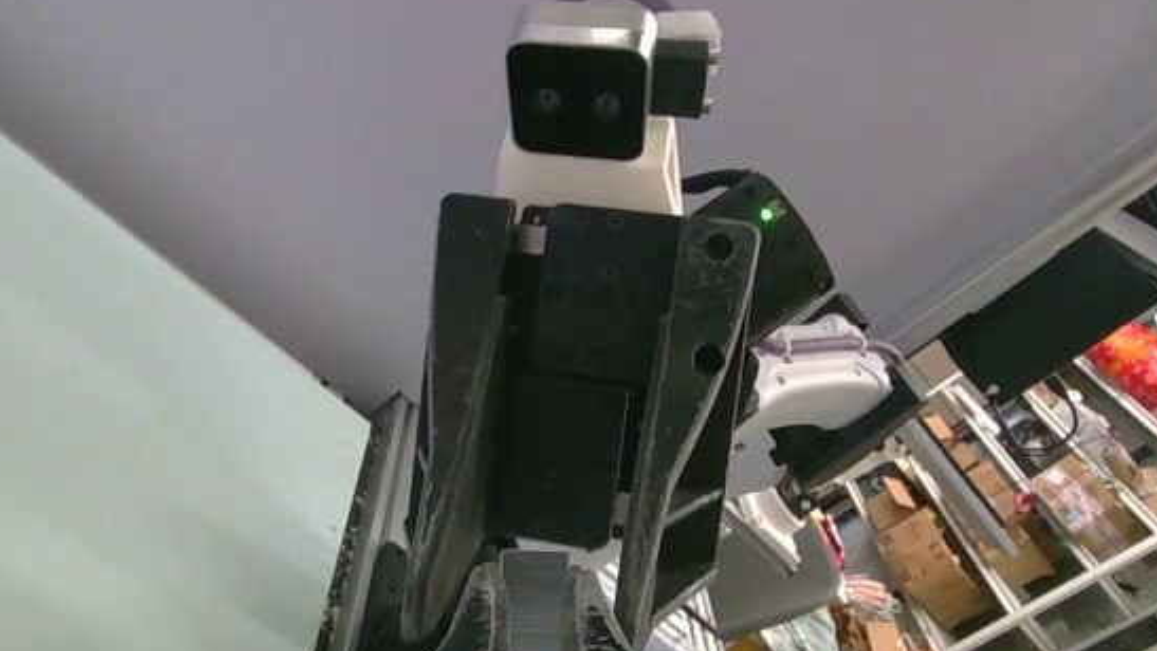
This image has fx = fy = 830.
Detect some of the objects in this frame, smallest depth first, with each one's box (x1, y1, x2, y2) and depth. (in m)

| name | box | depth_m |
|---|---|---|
| cardboard box | [1077, 473, 1149, 560] | 3.115 |
| cardboard box | [878, 509, 992, 630] | 3.392 |

